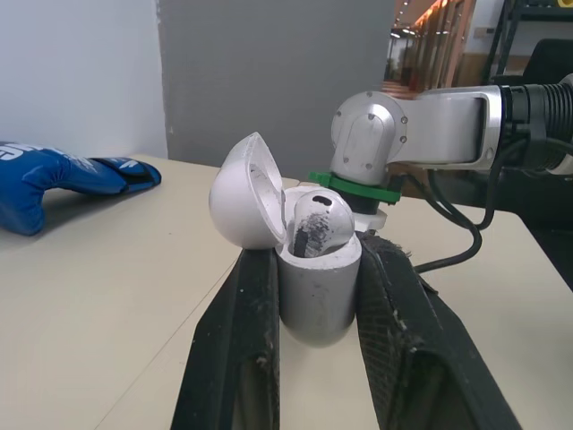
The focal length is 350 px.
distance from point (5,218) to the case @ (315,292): 48.5 centimetres
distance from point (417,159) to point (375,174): 3.1 centimetres
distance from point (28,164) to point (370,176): 39.6 centimetres
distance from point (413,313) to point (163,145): 88.4 centimetres
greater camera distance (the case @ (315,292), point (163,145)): point (163,145)
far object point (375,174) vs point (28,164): point (28,164)
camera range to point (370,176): 26.3 centimetres
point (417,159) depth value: 24.8 centimetres
